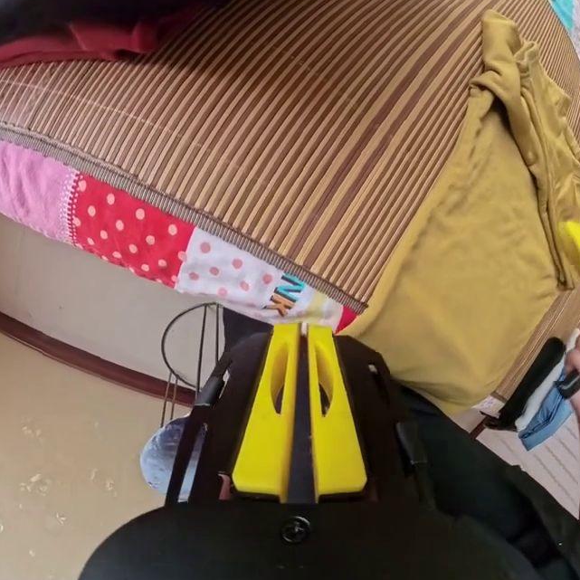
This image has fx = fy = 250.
Query: Of point (168, 303) and point (367, 334), is the latter farther from the camera?
Result: No.
Query: Let me know the depth of point (314, 130). (in cm)
Result: 23.3 cm.
Query: Say the depth of point (481, 381). (in cm)
Result: 45.9 cm.
Query: What distance is point (519, 393) from the camera at in cm?
Result: 59.0 cm.
Query: Along the viewing direction, how far away is point (293, 254) in cm?
Result: 27.0 cm.
Query: So how far away from us is point (497, 381) in this picture in cm?
Result: 49.1 cm.
